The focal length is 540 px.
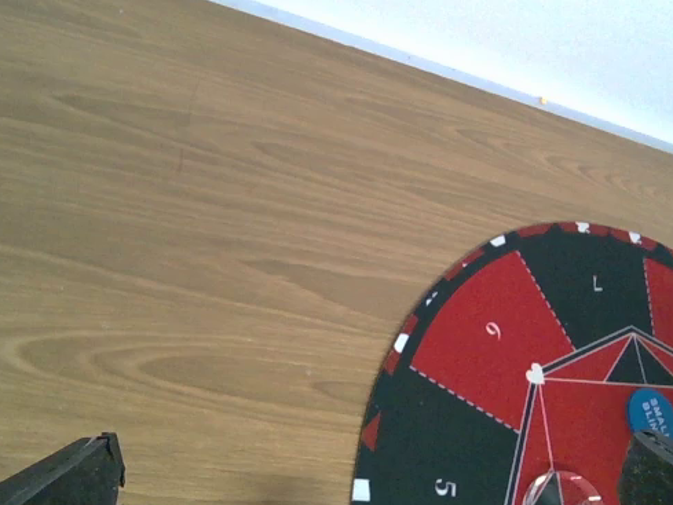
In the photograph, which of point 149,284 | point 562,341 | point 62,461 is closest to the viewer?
point 62,461

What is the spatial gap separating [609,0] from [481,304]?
28.3 cm

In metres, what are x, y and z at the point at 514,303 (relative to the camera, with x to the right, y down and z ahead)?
(0.132, 0.038, 0.394)

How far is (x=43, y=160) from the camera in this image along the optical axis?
12.98 inches

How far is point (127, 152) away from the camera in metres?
0.35

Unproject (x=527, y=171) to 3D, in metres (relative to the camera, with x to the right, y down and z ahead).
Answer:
(0.167, -0.071, 0.465)

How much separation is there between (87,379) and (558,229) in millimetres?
364

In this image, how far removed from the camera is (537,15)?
0.46 m

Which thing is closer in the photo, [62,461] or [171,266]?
[62,461]

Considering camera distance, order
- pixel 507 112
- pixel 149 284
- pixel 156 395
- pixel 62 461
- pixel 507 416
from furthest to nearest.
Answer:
pixel 507 112
pixel 507 416
pixel 149 284
pixel 156 395
pixel 62 461

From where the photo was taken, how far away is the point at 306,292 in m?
0.35

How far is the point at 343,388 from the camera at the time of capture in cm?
32.5

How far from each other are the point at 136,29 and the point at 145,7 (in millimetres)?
24

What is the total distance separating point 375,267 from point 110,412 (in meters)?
0.18

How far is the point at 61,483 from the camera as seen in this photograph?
0.261ft

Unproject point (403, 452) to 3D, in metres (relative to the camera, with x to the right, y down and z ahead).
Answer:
(0.041, 0.120, 0.317)

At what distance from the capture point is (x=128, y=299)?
308mm

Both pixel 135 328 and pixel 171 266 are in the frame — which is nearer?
pixel 135 328

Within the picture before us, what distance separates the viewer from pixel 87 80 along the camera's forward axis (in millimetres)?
364

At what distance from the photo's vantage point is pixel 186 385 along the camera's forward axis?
297 millimetres

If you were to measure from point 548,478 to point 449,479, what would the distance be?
2.86 inches

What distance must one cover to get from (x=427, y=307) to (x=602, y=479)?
16.8 cm
